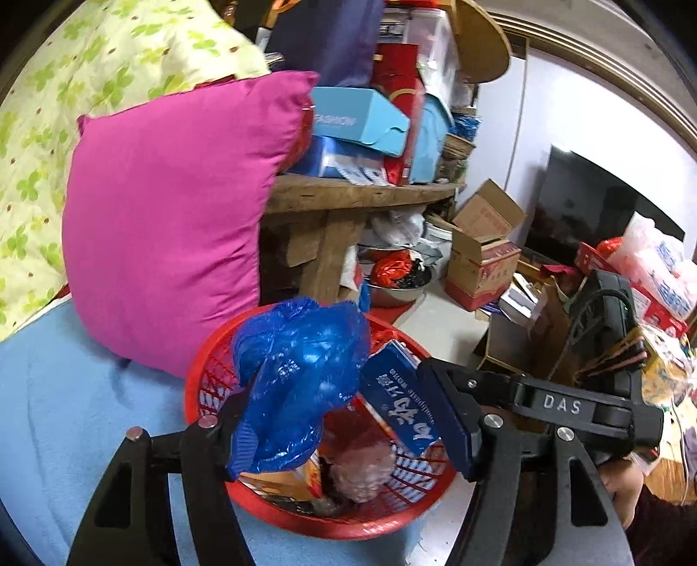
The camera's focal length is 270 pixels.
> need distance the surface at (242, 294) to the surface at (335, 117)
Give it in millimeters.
approx 376 mm
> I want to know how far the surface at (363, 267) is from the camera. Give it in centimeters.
About 125.3 cm.
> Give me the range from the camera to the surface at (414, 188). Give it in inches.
Estimated at 29.5 in.
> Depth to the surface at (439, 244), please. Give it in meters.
Roughly 1.494 m.
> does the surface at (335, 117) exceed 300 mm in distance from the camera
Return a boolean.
true
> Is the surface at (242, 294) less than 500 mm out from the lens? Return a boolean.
true
